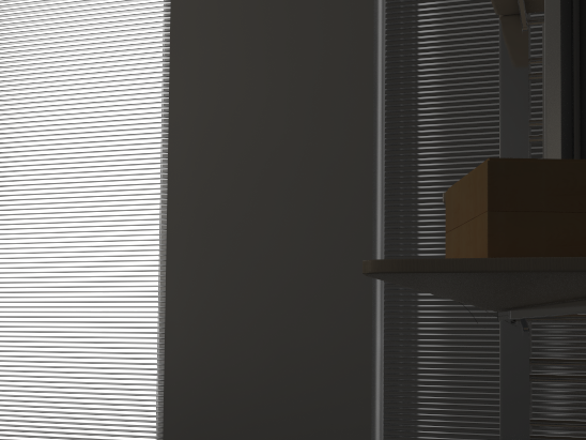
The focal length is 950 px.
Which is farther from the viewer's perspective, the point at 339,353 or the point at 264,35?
the point at 264,35

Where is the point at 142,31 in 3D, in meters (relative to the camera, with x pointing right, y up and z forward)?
(-0.62, 0.77, 3.95)

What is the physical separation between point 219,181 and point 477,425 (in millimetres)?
1285

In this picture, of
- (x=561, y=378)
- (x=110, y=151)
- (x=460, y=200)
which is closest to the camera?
(x=460, y=200)

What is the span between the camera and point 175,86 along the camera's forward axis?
12.0 feet

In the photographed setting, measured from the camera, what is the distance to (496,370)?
127 inches

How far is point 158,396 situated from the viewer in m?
3.59

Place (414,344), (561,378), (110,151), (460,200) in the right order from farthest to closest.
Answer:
(110,151) > (414,344) > (561,378) > (460,200)

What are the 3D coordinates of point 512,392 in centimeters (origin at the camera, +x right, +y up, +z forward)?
(54, -42, 230)

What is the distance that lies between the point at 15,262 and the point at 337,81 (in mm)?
1512

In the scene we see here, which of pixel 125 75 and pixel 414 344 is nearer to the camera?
pixel 414 344

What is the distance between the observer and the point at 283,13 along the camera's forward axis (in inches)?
140

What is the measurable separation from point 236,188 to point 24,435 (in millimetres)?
1337

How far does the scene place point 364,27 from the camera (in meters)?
3.45

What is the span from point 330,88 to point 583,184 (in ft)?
8.02

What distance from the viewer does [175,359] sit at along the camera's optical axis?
3.52 meters

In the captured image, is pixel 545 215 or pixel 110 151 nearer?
pixel 545 215

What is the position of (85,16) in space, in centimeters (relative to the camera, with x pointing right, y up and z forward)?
(-85, 82, 392)

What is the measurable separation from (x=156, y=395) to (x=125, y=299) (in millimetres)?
446

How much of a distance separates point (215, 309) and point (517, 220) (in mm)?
2523

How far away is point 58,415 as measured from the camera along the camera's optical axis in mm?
3859

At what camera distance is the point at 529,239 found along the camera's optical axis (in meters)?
1.05

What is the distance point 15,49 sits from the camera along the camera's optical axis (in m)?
4.13
